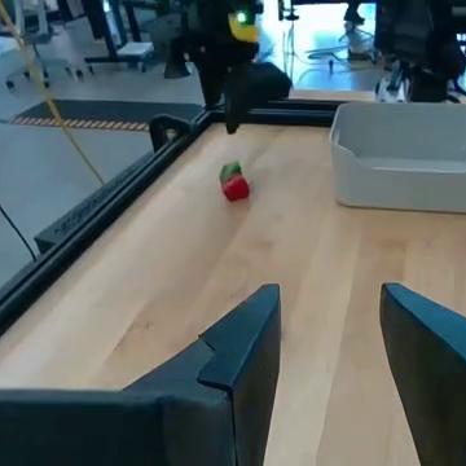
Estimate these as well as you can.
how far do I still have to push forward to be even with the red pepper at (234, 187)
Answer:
around 41.6 cm
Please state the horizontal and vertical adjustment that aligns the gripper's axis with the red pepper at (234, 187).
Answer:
left 8.2 cm and down 6.3 cm
